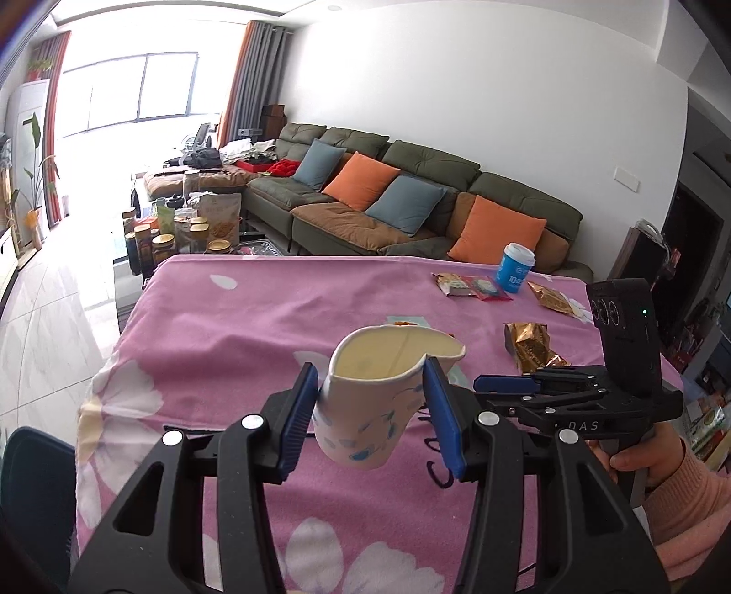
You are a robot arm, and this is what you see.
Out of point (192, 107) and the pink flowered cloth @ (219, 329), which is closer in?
pink flowered cloth @ (219, 329)

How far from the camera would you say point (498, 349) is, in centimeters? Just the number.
29.4

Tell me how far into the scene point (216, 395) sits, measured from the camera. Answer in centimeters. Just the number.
16.9

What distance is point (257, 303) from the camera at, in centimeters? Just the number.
26.7

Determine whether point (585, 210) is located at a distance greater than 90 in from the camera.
No.

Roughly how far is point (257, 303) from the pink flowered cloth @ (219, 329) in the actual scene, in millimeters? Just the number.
63

